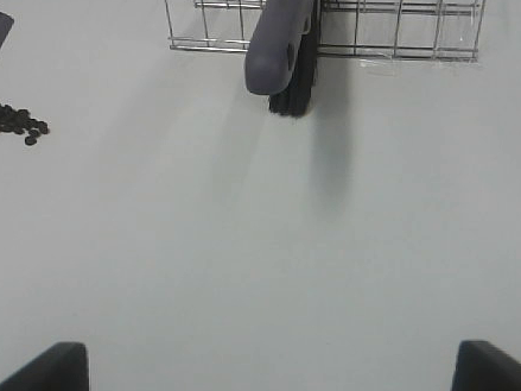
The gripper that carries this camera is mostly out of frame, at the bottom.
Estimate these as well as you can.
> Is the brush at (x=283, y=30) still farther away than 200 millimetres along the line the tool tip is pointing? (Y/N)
Y
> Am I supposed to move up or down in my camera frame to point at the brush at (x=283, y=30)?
up
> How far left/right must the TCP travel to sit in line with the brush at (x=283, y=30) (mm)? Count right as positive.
+14
